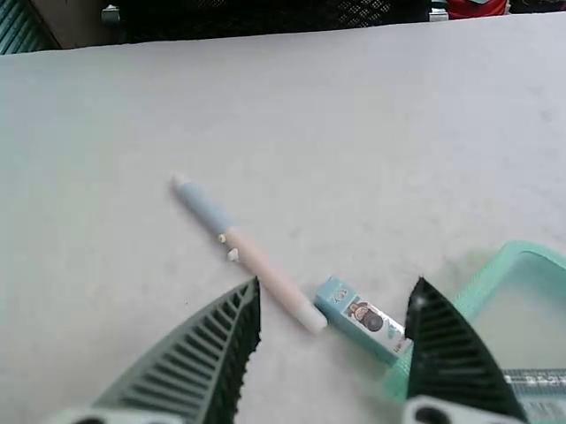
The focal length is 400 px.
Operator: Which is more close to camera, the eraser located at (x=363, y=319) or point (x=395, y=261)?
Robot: eraser located at (x=363, y=319)
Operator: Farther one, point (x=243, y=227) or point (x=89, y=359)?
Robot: point (x=243, y=227)
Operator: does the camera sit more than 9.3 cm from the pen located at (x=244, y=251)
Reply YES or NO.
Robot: YES
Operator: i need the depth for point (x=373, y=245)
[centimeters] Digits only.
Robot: 23.0
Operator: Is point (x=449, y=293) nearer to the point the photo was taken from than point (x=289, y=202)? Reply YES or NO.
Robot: YES
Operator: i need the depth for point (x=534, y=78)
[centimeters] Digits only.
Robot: 32.4
